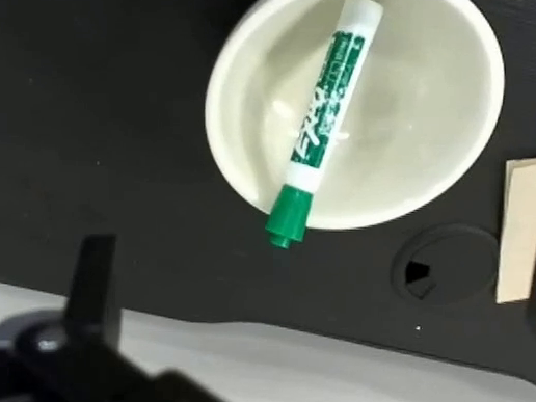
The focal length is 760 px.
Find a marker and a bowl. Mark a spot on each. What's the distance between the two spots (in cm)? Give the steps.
Marker: at (324, 113), depth ≈ 33.4 cm
Bowl: at (429, 103), depth ≈ 36.0 cm
Gap in the image plane ≈ 5.5 cm
Depth gap = 36.0 − 33.4 = 2.6 cm
Total distance = √(gap in the image plane² + depth gap²) = √(5.5² + 2.6²) = 6.1 cm
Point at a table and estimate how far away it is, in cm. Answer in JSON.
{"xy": [28, 144], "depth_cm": 40.9}
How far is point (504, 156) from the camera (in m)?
0.422
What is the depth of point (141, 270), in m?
0.458
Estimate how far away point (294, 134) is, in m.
0.387
